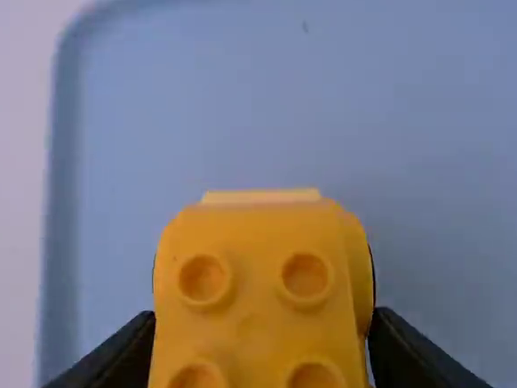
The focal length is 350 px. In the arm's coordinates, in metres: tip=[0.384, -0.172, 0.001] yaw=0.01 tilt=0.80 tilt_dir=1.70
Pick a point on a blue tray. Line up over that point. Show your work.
Blue tray: pixel (204, 90)
Where the gripper would land: (269, 329)
Offset right in the picture ≈ -0.034 m
Offset up in the picture ≈ 0.106 m
Picture right, in the arm's axes = (cos(yaw), sin(yaw)) = (cos(0.01), sin(0.01)) = (1.000, 0.010)
Picture up, in the arm's axes = (-sin(yaw), cos(yaw)) = (-0.010, 1.000)
Move = offset right · picture right + offset up · picture up = -0.034 · (1.000, 0.010) + 0.106 · (-0.010, 1.000) = (-0.035, 0.106) m
Target = tip + move = (0.384, -0.172) + (-0.035, 0.106) = (0.349, -0.066) m
Distance to move = √((-0.035)² + 0.106²) = 0.112 m
Lined up before moving (within 0.02 m)? 0.112 ≥ 0.02, so no
